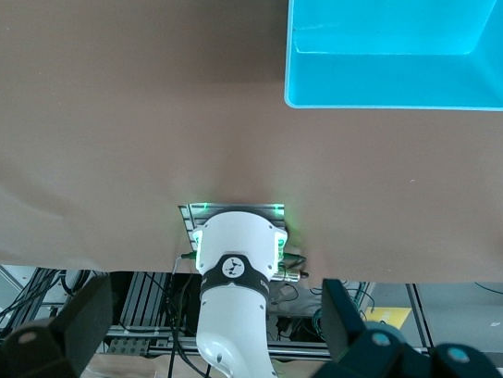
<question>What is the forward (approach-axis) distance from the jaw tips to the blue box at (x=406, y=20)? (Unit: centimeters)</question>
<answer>About 26.7 cm.</answer>
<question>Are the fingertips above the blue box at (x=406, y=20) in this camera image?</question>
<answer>No.</answer>
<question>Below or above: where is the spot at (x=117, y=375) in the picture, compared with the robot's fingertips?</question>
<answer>Below.</answer>
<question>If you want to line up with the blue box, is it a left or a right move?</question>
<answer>Right.</answer>
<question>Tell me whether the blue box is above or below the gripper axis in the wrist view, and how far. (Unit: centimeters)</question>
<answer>18.7 cm up.</answer>
